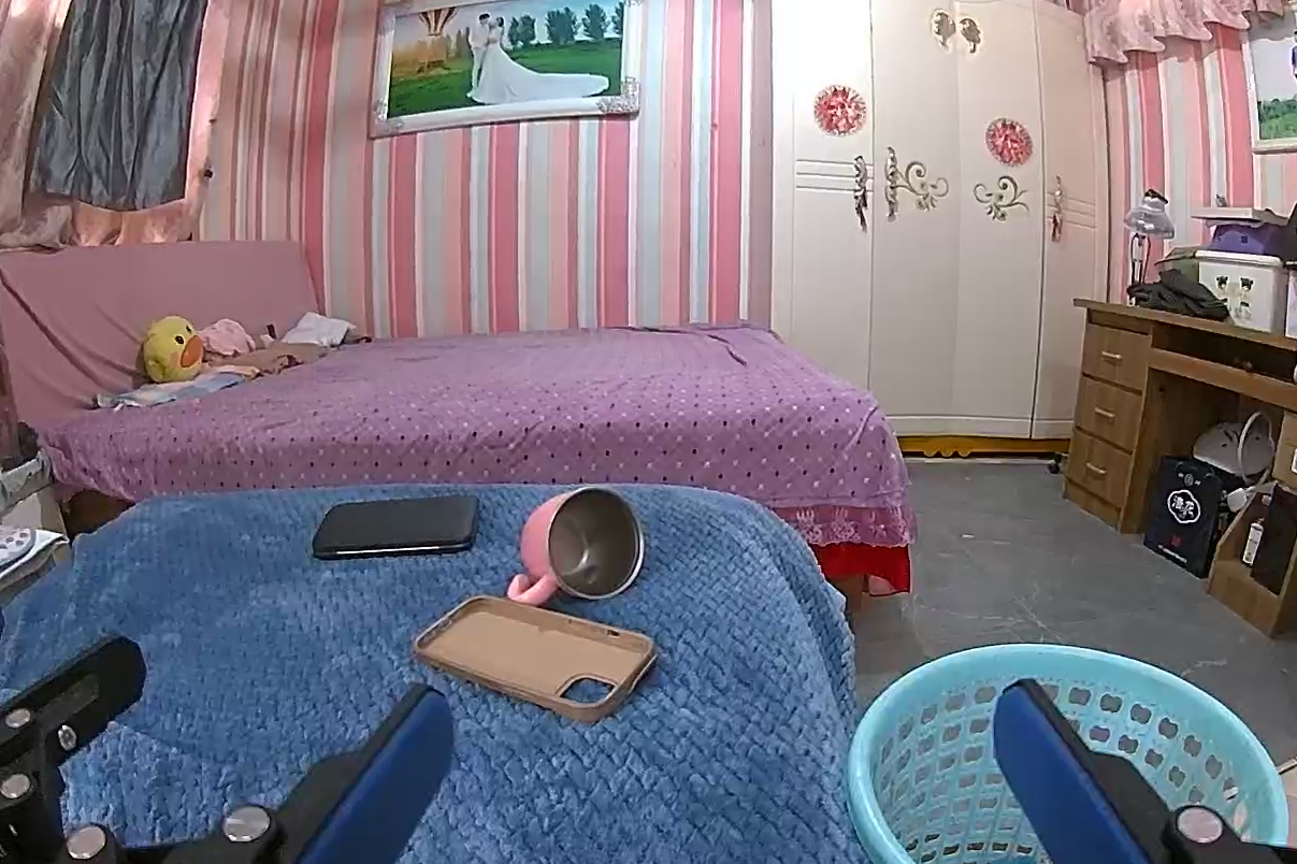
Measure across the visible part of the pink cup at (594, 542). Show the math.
Physical span ≈ 8.9 cm
Opposite edges: (521, 550), (643, 538)
Span in the image = sqrt((643 - 521)^2 + (550 - 538)^2) = 123 px
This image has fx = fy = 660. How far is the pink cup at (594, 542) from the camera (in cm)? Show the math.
Depth = focal length * physical span / span in the image = 660 * 8.9 / 123 = 47.8 cm
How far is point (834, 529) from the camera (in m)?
1.222
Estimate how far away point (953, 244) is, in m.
2.450
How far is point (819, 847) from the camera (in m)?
0.251
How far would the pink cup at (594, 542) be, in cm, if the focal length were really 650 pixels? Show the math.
Depth = focal length * physical span / span in the image = 650 * 8.9 / 123 = 47.0 cm
